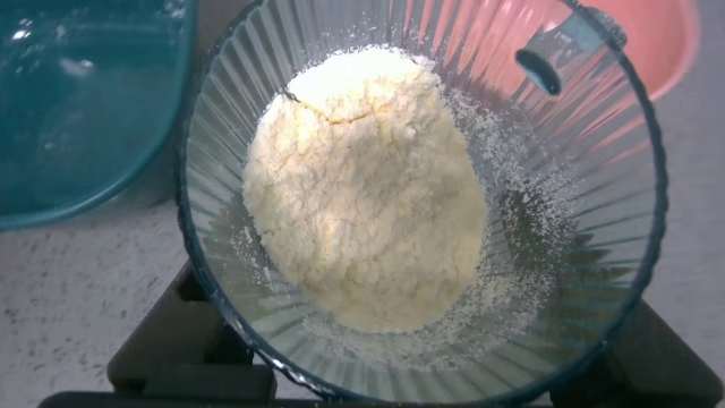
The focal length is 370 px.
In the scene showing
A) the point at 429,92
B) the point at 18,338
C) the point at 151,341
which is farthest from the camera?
the point at 18,338

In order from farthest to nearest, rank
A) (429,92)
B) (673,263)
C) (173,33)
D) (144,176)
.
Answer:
(173,33)
(673,263)
(144,176)
(429,92)

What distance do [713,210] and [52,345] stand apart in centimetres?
42.5

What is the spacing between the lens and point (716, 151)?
26.0 centimetres

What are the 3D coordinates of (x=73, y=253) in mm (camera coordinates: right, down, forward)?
(-179, 28, 227)

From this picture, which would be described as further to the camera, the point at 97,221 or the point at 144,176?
the point at 97,221

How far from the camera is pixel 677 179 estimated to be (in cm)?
25.3

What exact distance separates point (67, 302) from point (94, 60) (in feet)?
0.565

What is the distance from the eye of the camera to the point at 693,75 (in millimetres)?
280

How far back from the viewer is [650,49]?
8.71 inches

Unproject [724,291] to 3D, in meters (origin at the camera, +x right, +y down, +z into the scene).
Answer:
(0.229, 0.053, 0.229)

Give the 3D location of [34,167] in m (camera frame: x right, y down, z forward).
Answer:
(-0.216, -0.027, 0.242)

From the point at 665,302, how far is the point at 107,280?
345 millimetres

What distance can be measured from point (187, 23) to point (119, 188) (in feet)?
0.295

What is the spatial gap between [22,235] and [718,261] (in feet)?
1.463

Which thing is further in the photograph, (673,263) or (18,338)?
(673,263)

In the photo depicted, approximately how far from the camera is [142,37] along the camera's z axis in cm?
26.4

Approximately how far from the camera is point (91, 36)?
0.263 metres

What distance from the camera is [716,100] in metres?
0.274

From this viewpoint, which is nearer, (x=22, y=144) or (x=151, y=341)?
(x=151, y=341)

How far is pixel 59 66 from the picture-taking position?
263 millimetres

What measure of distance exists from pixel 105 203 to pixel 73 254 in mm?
100

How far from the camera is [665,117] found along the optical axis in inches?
10.55
